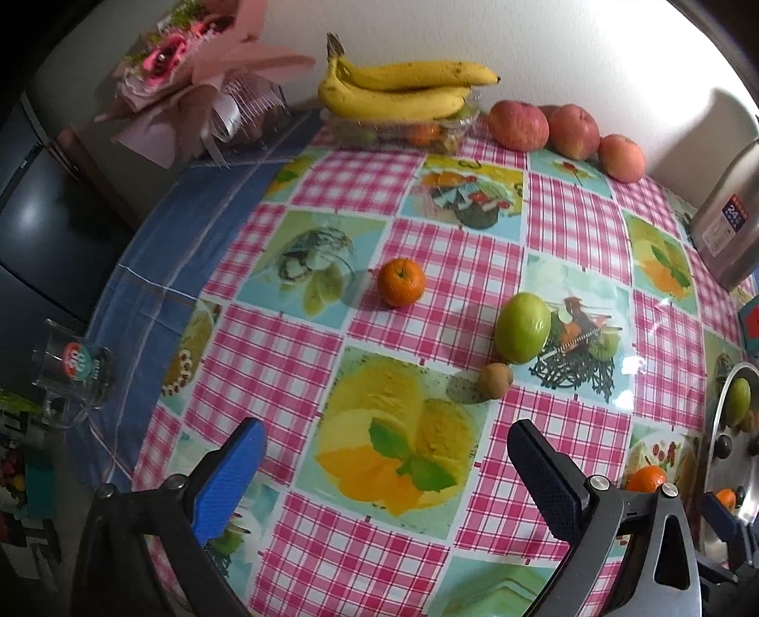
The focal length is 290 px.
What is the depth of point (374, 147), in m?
0.307
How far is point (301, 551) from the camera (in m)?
0.163
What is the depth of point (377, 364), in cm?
21.1
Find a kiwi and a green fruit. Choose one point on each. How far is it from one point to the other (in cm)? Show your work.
Kiwi: pixel (495, 380), depth ≈ 17.7 cm
Green fruit: pixel (523, 328), depth ≈ 17.3 cm
Difference across the image ≈ 3.8 cm
Depth difference = 17.7 − 17.3 = 0.4 cm
Distance = √(difference across the image² + depth difference²) = √(3.8² + 0.4²) = 3.8 cm
